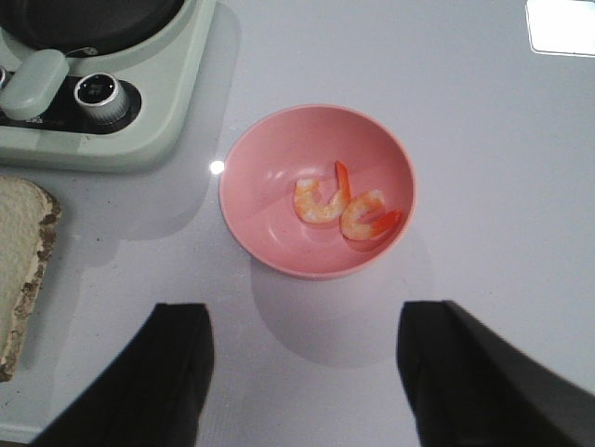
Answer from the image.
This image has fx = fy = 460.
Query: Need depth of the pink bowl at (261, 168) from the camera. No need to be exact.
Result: Maybe 35cm.
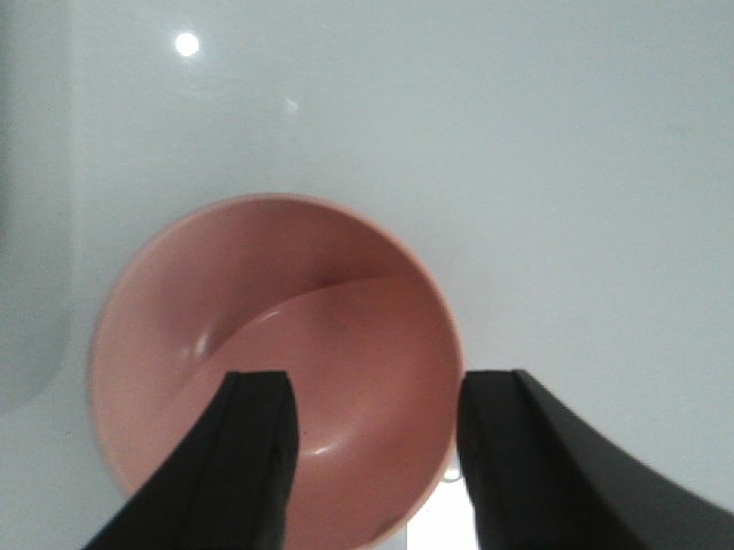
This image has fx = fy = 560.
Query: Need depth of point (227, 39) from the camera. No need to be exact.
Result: Maybe 27cm.
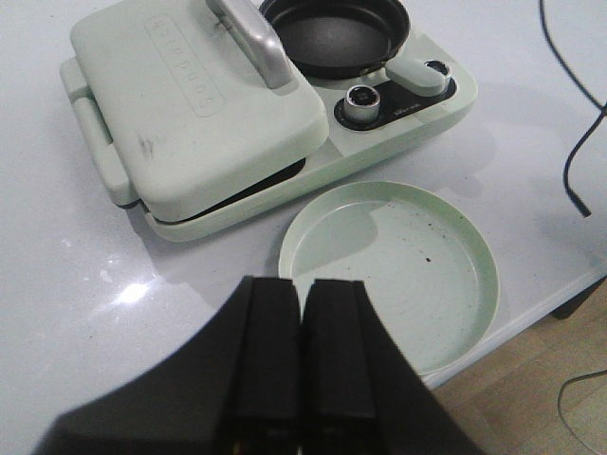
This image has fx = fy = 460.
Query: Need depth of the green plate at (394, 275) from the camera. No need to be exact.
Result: Maybe 41cm.
